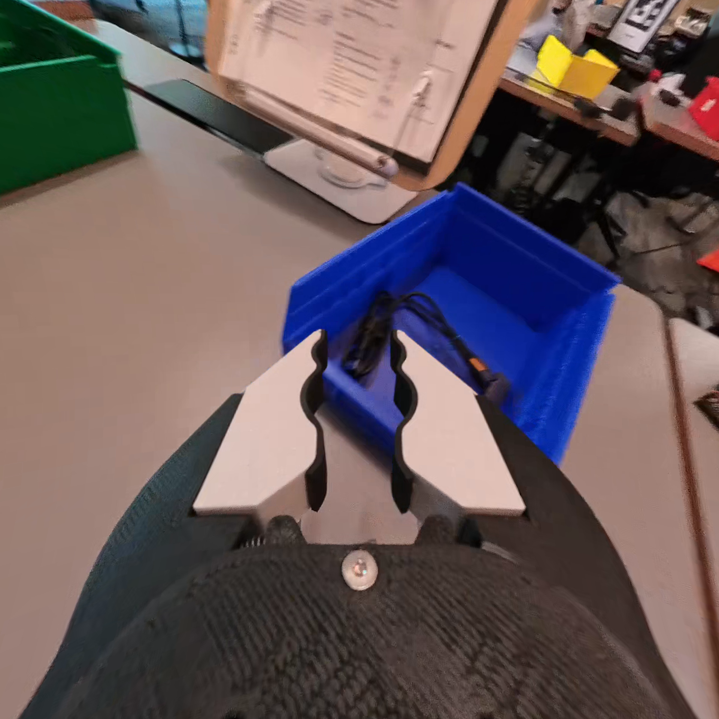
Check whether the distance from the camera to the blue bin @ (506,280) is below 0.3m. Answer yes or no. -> No
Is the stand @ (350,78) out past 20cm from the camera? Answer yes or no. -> Yes
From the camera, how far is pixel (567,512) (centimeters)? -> Roughly 6.2cm
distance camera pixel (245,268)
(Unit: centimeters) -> Roughly 35.5cm
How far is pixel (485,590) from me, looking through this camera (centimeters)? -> Roughly 4.7cm
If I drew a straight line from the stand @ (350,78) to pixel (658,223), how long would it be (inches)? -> Roughly 137.1in
